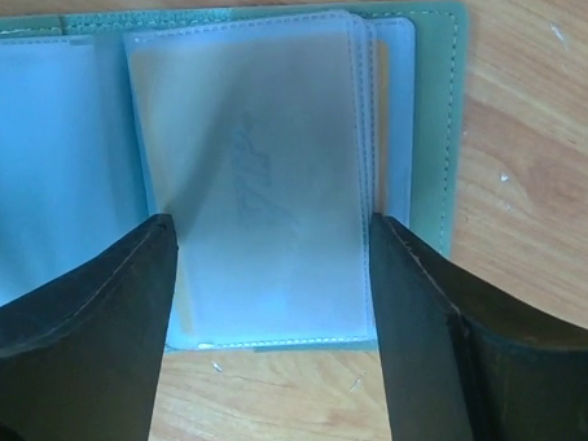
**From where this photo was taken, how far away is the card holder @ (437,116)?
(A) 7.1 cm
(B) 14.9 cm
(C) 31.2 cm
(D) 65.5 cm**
(B)

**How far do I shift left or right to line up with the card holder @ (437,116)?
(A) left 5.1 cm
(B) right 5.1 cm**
(B)

